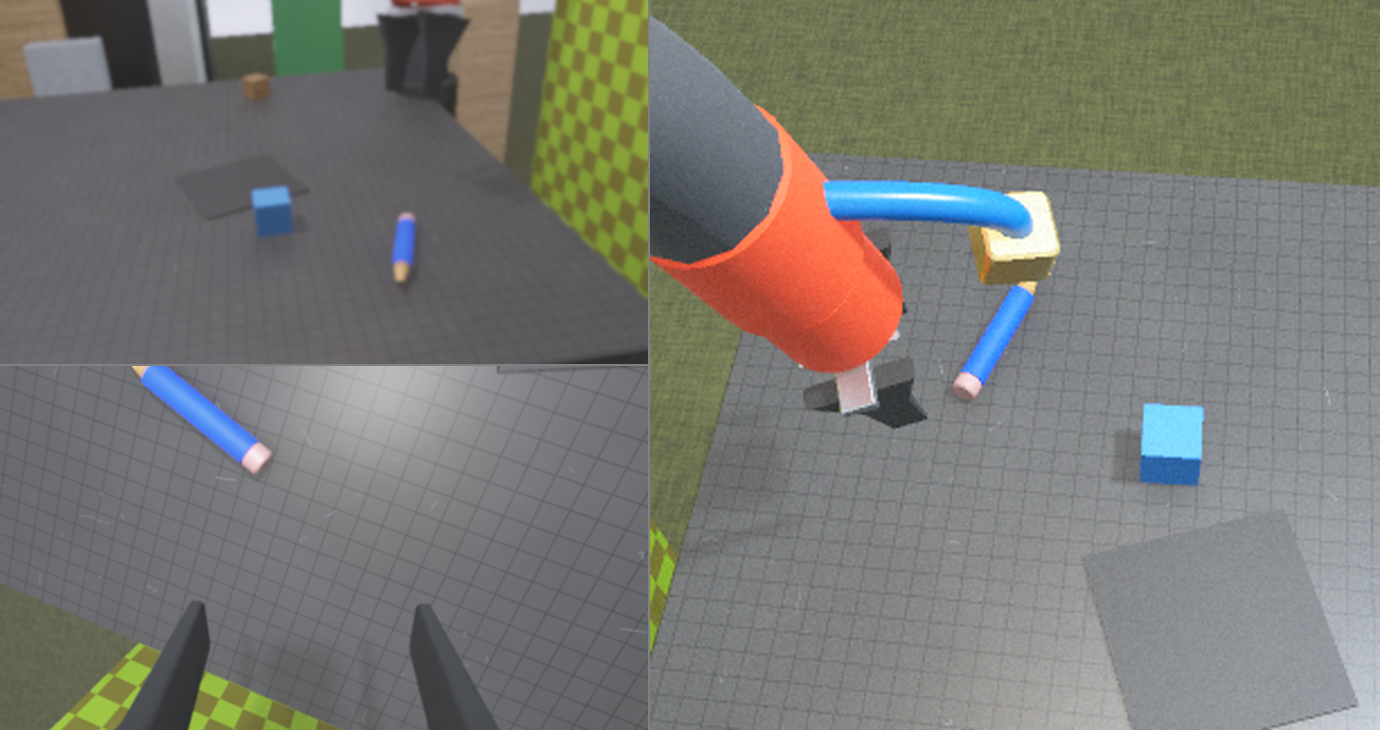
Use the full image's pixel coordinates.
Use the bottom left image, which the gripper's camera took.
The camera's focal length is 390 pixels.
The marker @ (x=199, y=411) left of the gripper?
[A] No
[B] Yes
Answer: [B]
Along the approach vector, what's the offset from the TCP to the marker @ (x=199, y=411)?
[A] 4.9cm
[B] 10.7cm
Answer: [B]
